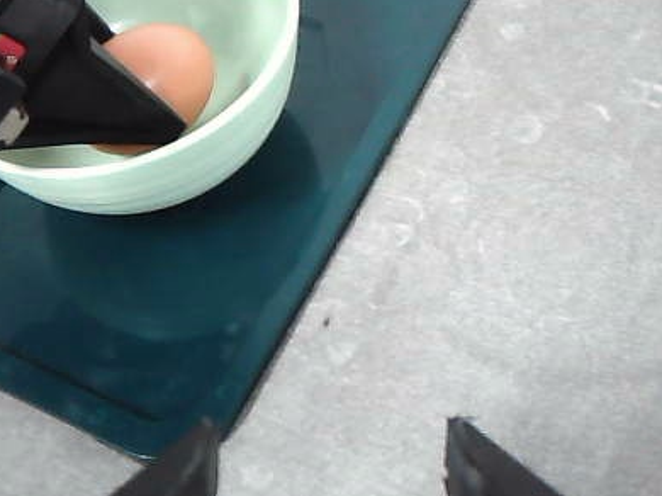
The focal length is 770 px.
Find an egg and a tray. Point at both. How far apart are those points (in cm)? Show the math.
Egg: at (165, 55), depth: about 28.6 cm
Tray: at (138, 326), depth: about 27.8 cm
Gap across the image: about 10.1 cm
Depth gap = 28.6 - 27.8 = 0.8 cm
Total distance = sqrt(gap across the image^2 + depth gap^2) = sqrt(10.1^2 + 0.8^2) = 10.1 cm
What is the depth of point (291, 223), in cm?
29.6
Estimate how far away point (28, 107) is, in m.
0.241
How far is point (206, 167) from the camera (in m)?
0.257
